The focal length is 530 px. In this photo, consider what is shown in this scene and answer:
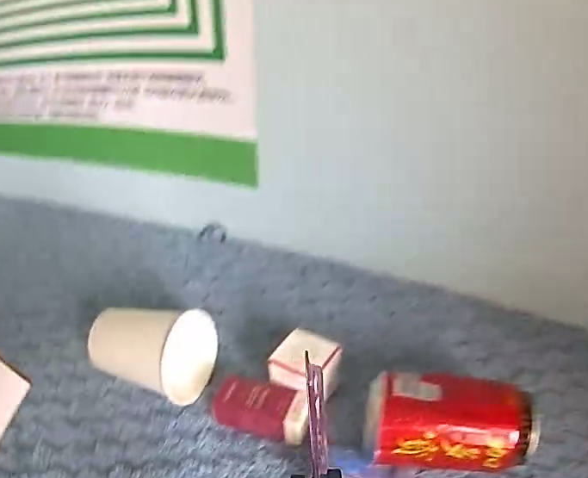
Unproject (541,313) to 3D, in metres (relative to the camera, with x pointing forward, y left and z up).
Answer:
(0.463, -0.236, -0.062)

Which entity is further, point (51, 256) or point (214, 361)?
point (51, 256)

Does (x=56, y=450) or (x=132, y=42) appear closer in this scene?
(x=56, y=450)

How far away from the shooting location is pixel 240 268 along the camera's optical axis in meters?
0.532

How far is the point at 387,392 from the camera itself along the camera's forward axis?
32.1 centimetres

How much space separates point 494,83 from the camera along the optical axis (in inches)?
14.96

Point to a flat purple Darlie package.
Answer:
(315, 436)

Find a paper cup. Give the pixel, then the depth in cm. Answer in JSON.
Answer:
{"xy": [158, 354], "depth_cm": 36.0}

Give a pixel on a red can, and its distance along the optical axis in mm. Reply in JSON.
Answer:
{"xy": [447, 423], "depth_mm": 308}

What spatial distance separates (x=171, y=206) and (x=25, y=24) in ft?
0.945

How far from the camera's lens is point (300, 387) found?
0.369 meters

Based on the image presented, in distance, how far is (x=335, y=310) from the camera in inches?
18.81

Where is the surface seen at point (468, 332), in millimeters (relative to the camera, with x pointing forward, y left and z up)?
(449, -156, -79)

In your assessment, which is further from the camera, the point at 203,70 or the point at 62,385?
the point at 203,70

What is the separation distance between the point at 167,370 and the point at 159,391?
0.065 ft

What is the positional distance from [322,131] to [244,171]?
9.8 centimetres

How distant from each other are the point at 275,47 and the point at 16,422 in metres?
0.383

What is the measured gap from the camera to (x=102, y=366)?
398 mm

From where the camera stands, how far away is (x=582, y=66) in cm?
34.0

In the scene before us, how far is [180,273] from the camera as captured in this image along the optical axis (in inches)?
20.82
